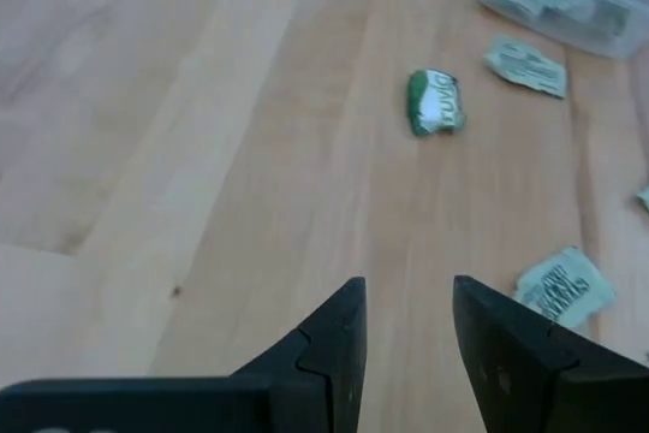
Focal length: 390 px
Q1. How far forward must the end effector still travel before its fingertips draw level with the green packet at (435, 114)?
A1. 13.0cm

Q2. Work out how far left or right the green packet at (435, 114) is from the claw.
A2. Right: 2.6cm

Q3. Robot, how far are your fingertips from the container at (606, 28)?
A3. 26.8cm

Q4. Based on the hand-eye camera, up or down to aim at the green packet at (435, 114)?
A4. Up

